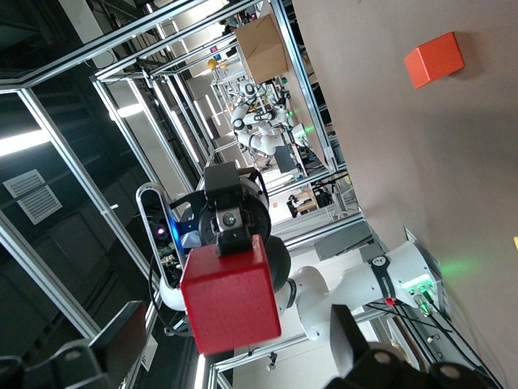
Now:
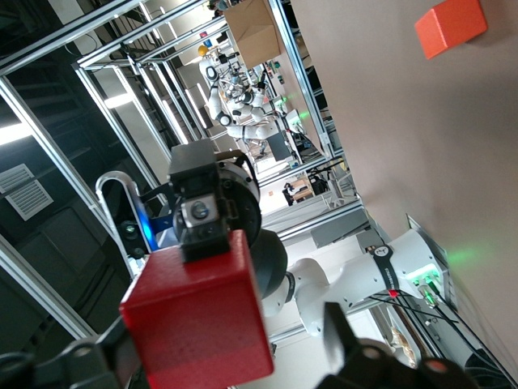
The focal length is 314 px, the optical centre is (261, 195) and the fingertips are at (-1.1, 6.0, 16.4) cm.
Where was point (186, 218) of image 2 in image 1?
[219, 224]
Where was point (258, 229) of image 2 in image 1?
[268, 235]
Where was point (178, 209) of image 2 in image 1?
[209, 217]
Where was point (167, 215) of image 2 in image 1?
[190, 220]
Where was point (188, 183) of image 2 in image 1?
[220, 198]
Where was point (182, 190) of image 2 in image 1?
[215, 203]
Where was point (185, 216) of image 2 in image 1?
[218, 223]
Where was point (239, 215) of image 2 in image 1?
[255, 224]
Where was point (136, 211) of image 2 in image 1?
[167, 216]
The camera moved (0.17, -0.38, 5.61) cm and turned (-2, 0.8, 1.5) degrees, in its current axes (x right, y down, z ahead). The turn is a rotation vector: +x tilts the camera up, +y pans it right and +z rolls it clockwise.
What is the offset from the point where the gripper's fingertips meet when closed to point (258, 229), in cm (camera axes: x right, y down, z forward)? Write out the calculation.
Same point in image 1: (268, 235)
Lens distortion: small
Without the rotation = (268, 235) rotated by (2, -0.8, -1.5) degrees = (264, 224)
Parallax in x = 264 - 258 = 6 px, too small to triangulate
Depth ~ 28.0 cm
Right of the camera = (x - centre x) * depth / focal length = (258 - 261) * 28.0 / 314 = -0.3 cm
Down from the camera = (y - centre y) * depth / focal length = (229 - 195) * 28.0 / 314 = 3.0 cm
Offset = (right, down, depth) - fingertips = (-0.3, 3.0, 28.0) - (-1.1, 6.0, 16.4) = (0.8, -3.0, 11.6) cm
Between the fingers? no
